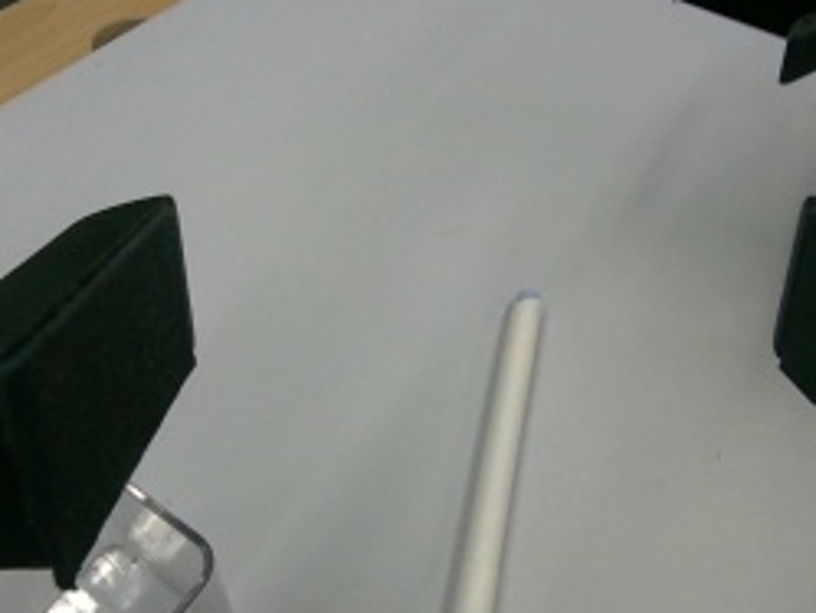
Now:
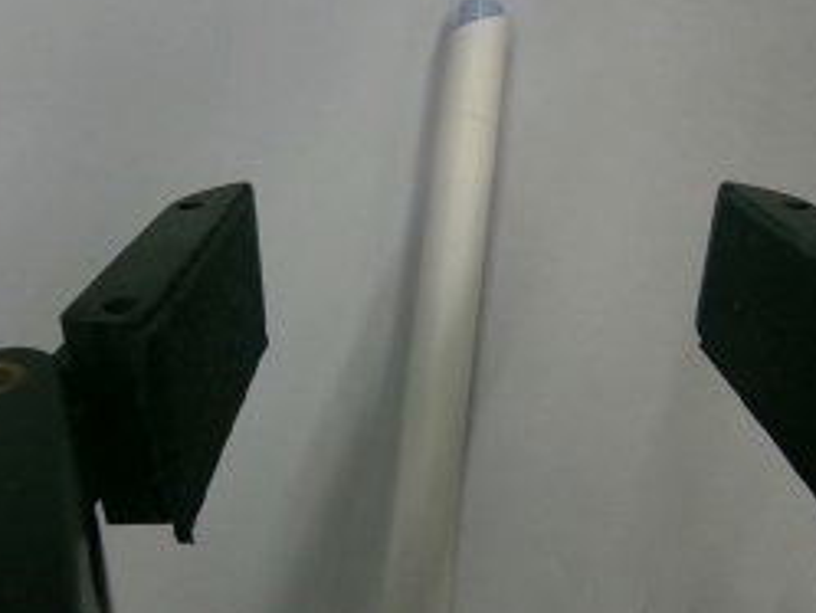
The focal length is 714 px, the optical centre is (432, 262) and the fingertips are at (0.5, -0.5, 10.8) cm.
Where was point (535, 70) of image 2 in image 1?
[557, 329]
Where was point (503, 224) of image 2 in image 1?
[535, 410]
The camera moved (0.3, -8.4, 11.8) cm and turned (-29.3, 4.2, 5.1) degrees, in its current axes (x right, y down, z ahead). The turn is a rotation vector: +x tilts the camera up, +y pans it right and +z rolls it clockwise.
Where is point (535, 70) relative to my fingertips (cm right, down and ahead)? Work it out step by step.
Match in image 1: (557, 329)
Lens distortion: small
Without the rotation = (557, 329) rotated by (29.3, -4.2, -5.1) degrees = (500, -64)
Disparity in y = -64 - 70 = -134 px
Pixels from centre = -64 - 262 = -326 px
Depth = (focal length × move down - pixels from centre × move ahead) / disparity = (714 × (-8.4) - (-326) × 11.8) / (-134) = (-5997.6 - (-3846.8)) / (-134) = -2150.8 / (-134) = 16.1 cm
Right of the camera = (x - centre x) × depth / focal length = (535 - 432) × 16.1 / 714 = 2.3 cm
Down from the camera = (y - centre y) × depth / focal length = (70 - 262) × 16.1 / 714 = -4.3 cm
From the fingertips = (right, down, depth) - fingertips = (2.3, -4.3, 16.1) - (0.5, -0.5, 10.8) = (1.8, -3.8, 5.3) cm
Is that point where the fingertips would close? no
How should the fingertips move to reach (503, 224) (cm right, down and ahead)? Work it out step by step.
Match in image 1: (535, 410)
Lens distortion: small
Without the rotation = (535, 410) rotated by (29.3, -4.2, -5.1) degrees = (479, 28)
Disparity in y = 28 - 224 = -196 px
Pixels from centre = 28 - 262 = -234 px
Depth = (focal length × move down - pixels from centre × move ahead) / disparity = (714 × (-8.4) - (-234) × 11.8) / (-196) = (-5997.6 - (-2761.2)) / (-196) = -3236.4 / (-196) = 16.5 cm
Right of the camera = (x - centre x) × depth / focal length = (503 - 432) × 16.5 / 714 = 1.6 cm
Down from the camera = (y - centre y) × depth / focal length = (224 - 262) × 16.5 / 714 = -0.9 cm
From the fingertips = (right, down, depth) - fingertips = (1.6, -0.9, 16.5) - (0.5, -0.5, 10.8) = (1.1, -0.4, 5.7) cm
Is that point where the fingertips would close? no
